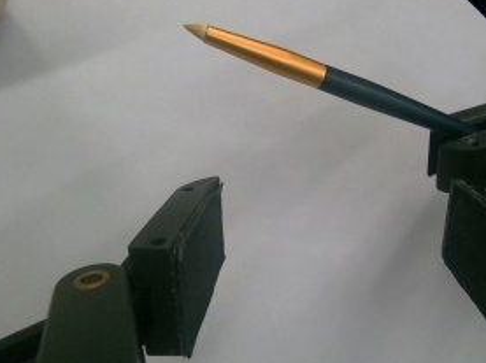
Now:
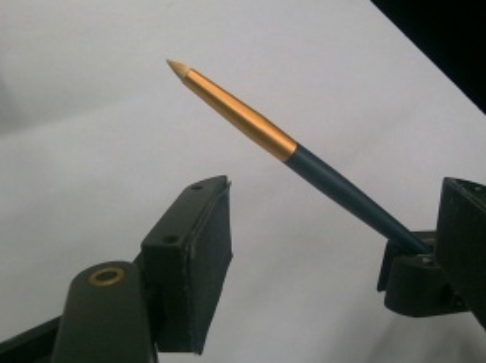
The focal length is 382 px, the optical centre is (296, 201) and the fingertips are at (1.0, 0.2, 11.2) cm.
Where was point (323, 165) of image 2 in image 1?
[357, 80]
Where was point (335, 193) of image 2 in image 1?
[373, 102]
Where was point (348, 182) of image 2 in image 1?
[388, 86]
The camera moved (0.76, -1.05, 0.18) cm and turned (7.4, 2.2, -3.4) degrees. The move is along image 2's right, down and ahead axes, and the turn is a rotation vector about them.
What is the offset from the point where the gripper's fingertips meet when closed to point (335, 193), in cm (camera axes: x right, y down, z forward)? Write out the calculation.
Same point in image 1: (373, 102)
Lens distortion: small
With the camera's turn undone = (373, 102) rotated by (-7.4, -2.2, 3.4) degrees = (360, 158)
Parallax in y = 158 - 193 = -35 px
Pixels from centre = 158 - 201 = -43 px
Depth = (focal length · move down - pixels from centre · move ahead) / parallax = (382 · (-1.05) - (-43) · 0.18) / (-35) = (-401.1 - (-7.74)) / (-35) = -393.36 / (-35) = 11.2 cm
Right of the camera = (x - centre x) · depth / focal length = (335 - 296) · 11.2 / 382 = 1.1 cm
Down from the camera = (y - centre y) · depth / focal length = (193 - 201) · 11.2 / 382 = -0.2 cm
From the fingertips = (right, down, depth) - fingertips = (1.1, -0.2, 11.2) - (1.0, 0.2, 11.2) = (0.1, -0.4, 0.0) cm
Would the fingertips close on that exact spot? yes
